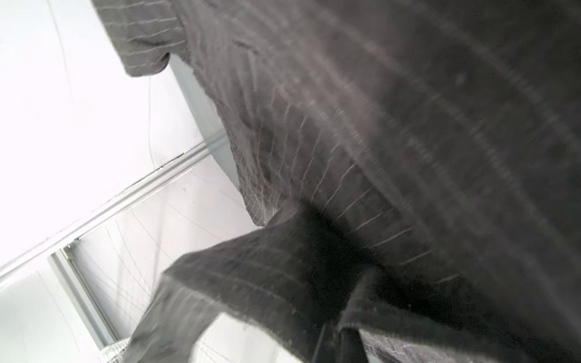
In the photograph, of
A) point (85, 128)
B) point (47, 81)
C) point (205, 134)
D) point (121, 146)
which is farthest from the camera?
point (205, 134)

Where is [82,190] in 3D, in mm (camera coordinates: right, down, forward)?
(-433, 14, 728)

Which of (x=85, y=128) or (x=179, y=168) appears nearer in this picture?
(x=85, y=128)

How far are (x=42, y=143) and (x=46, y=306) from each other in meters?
0.36

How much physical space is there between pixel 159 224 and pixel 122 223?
0.254 ft

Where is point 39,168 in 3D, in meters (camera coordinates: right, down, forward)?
(-0.430, -0.024, 0.606)

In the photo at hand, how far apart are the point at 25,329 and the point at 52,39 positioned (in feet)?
1.91

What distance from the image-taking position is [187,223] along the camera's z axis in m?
0.82

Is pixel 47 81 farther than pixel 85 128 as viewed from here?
No

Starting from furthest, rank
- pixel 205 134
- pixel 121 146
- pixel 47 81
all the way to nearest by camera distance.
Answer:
pixel 205 134
pixel 121 146
pixel 47 81

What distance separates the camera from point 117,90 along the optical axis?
56.6 centimetres

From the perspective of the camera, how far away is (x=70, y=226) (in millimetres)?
777

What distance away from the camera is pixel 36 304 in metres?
0.74

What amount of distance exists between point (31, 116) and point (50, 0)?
0.610 feet

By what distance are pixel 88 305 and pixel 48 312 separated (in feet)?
0.24

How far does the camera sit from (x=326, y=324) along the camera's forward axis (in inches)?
3.54

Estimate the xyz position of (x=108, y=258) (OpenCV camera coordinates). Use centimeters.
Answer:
(-40.5, 16.1, 78.1)

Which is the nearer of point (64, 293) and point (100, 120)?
point (100, 120)

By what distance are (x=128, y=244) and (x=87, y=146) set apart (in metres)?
0.26

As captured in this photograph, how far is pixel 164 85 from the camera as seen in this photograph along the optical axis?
0.62m

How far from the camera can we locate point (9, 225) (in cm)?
67.4

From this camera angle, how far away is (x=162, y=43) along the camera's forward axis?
0.25 meters

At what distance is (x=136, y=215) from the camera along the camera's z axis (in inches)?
31.84
